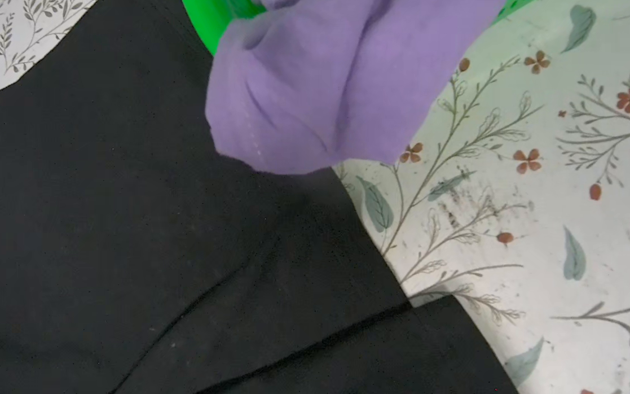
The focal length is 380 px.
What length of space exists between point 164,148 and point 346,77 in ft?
0.588

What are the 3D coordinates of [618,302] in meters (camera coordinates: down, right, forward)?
(0.051, 0.153, 0.196)

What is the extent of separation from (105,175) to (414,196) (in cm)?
21.4

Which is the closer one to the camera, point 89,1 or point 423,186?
point 423,186

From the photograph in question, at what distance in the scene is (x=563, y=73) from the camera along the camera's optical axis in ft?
0.749

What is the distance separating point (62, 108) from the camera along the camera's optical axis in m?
0.291

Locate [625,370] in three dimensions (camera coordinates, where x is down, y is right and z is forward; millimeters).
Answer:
(81, 152, 188)

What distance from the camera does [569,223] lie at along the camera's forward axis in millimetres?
209

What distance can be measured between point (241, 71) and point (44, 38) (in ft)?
0.941

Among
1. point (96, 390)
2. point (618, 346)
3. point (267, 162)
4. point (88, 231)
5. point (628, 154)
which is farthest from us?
point (88, 231)

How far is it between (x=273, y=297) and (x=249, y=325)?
2.3 cm

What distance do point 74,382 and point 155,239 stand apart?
0.105 metres

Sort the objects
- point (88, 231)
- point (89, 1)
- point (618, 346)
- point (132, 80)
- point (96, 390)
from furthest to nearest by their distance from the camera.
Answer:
point (89, 1)
point (132, 80)
point (88, 231)
point (96, 390)
point (618, 346)

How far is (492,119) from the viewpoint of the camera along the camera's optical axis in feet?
0.754

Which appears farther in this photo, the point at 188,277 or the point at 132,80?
the point at 132,80

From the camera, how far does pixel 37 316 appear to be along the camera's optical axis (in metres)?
0.254

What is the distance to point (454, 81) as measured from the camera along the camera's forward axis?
0.239m

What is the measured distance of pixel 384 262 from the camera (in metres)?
0.221

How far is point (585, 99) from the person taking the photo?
22.3cm

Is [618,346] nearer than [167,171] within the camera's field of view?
Yes

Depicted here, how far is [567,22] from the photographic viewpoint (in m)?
0.235

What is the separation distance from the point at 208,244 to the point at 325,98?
0.490 feet

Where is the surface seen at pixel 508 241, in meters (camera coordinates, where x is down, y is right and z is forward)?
(0.024, 0.105, 0.213)
